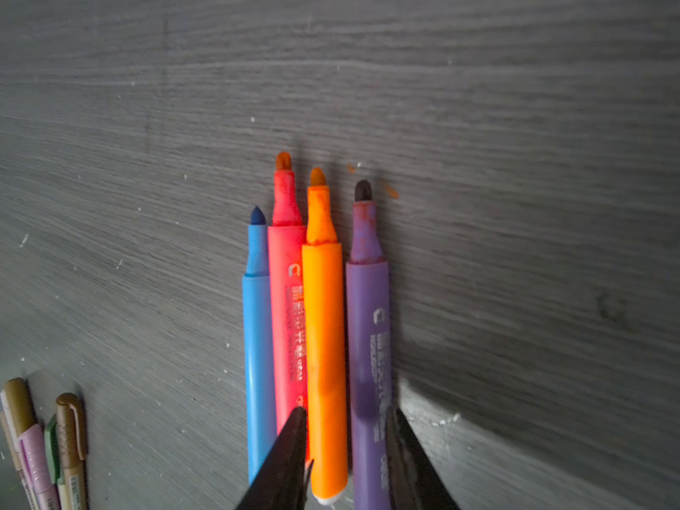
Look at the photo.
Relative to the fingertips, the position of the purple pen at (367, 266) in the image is higher.
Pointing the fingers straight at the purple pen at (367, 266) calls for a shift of 0.004 m right and 0.041 m up.
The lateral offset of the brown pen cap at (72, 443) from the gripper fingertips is 0.233 m left.
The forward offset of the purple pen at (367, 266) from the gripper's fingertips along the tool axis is 0.025 m.
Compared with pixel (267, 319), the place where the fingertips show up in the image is lower.
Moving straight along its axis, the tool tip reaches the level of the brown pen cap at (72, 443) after 0.082 m.
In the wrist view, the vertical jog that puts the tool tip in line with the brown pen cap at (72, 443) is 0.146 m down.
